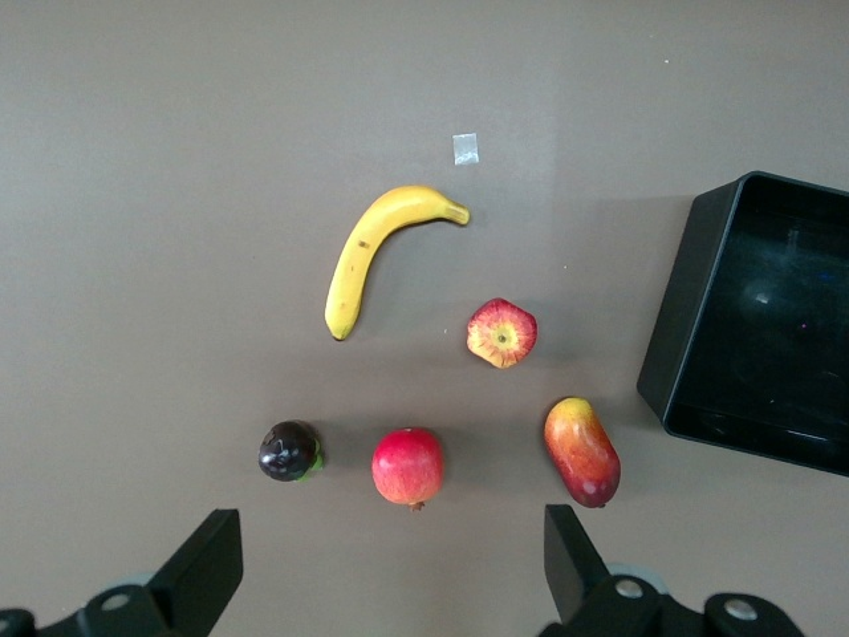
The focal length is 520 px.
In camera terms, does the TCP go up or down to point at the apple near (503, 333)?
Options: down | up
up
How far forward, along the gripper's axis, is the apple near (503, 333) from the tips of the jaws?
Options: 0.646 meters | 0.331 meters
0.331 meters
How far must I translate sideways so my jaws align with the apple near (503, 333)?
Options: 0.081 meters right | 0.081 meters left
0.081 meters right
